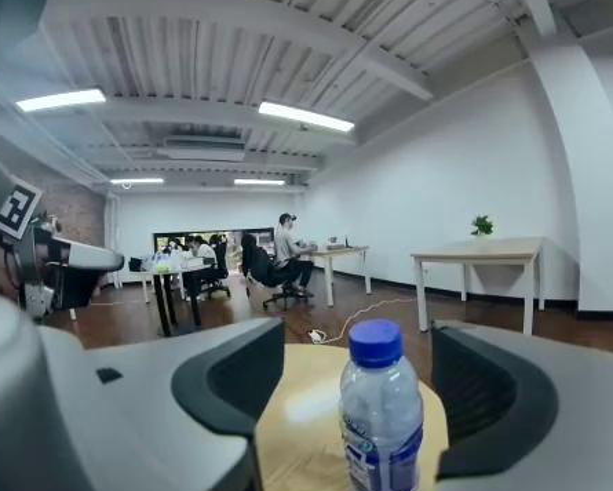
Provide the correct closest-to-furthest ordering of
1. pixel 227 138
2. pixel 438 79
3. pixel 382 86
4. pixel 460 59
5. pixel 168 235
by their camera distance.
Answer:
pixel 460 59, pixel 438 79, pixel 382 86, pixel 227 138, pixel 168 235

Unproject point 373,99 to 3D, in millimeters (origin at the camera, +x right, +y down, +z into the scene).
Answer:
(913, -2146, 2528)

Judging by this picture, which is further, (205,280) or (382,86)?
(205,280)

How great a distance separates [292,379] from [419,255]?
151.3cm

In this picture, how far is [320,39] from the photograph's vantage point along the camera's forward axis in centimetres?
129.9

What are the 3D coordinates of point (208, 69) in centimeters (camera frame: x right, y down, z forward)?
(-121.8, -190.6, 187.7)

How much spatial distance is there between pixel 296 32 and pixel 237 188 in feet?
13.94

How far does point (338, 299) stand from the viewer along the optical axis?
2.97 metres

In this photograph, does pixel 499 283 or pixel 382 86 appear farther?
pixel 382 86

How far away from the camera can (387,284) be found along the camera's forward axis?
3380mm

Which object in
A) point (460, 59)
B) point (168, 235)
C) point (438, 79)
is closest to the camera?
point (460, 59)

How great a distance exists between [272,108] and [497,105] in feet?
7.99

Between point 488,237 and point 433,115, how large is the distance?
173.0 cm

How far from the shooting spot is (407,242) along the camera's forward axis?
287.8cm

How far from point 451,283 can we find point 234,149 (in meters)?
4.03

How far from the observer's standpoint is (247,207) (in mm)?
5396

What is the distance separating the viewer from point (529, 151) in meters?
1.16

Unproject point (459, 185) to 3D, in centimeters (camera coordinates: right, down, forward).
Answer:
(178.0, -69.0, 196.7)

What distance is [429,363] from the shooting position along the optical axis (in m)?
1.24

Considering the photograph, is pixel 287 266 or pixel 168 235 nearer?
pixel 287 266

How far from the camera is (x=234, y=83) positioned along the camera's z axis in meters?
2.18

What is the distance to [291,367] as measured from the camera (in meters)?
0.46

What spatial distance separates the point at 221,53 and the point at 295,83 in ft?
3.17
